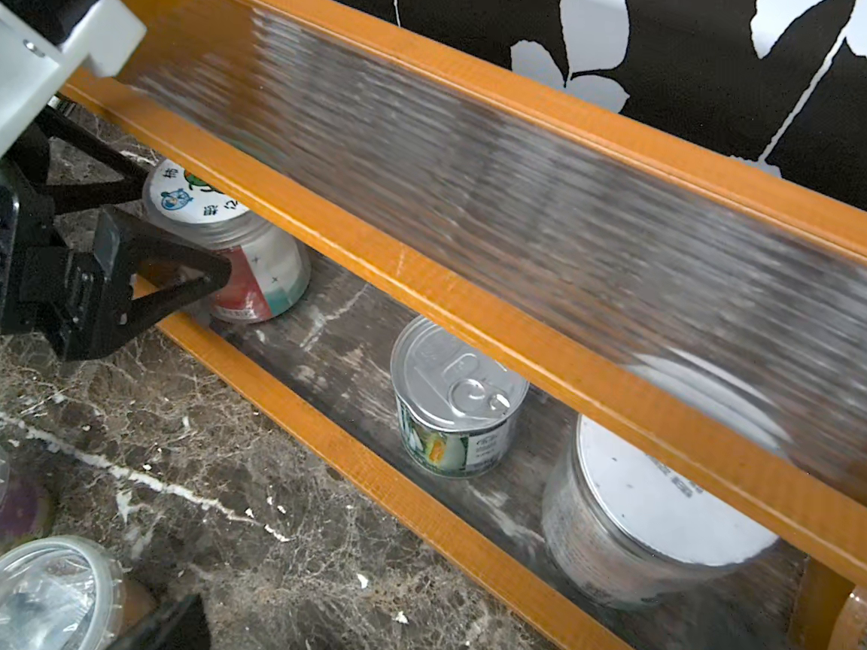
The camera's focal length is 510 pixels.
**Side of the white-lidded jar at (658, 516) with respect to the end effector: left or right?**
Right.

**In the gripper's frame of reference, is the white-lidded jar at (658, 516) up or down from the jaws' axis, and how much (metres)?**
0.056 m down.

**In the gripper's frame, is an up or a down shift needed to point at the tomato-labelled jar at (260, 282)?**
Down.

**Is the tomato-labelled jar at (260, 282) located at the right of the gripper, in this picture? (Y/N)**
N.

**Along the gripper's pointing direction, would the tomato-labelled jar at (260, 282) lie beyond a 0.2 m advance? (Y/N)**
Y.

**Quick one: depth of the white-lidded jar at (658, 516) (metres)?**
Around 0.190 m.

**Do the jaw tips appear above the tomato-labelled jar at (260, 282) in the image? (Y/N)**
N.

